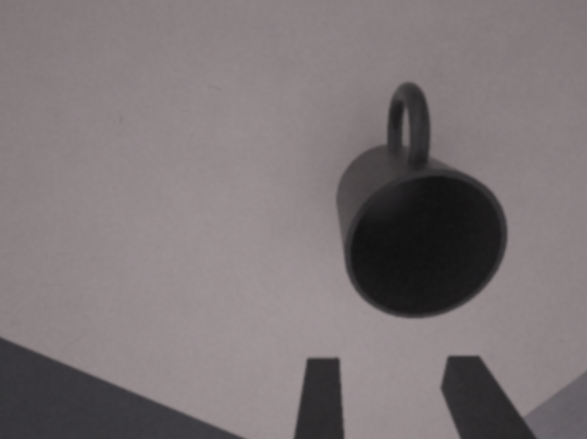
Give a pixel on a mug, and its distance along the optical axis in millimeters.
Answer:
[417, 221], 248 millimeters

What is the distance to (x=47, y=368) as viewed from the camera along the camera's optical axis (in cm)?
157.4

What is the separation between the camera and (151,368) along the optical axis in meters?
0.32

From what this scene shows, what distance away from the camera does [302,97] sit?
9.18 inches

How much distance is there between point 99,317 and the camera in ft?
1.01

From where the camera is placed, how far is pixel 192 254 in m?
0.28

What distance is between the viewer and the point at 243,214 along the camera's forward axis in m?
0.26

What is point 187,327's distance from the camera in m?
0.30

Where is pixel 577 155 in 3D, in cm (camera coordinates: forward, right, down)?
(22.5, 21.3, -4.7)

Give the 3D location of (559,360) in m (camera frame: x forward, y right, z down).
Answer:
(0.281, 0.271, 0.143)

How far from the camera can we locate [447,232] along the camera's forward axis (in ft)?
0.70

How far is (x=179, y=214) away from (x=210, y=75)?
4.03 inches
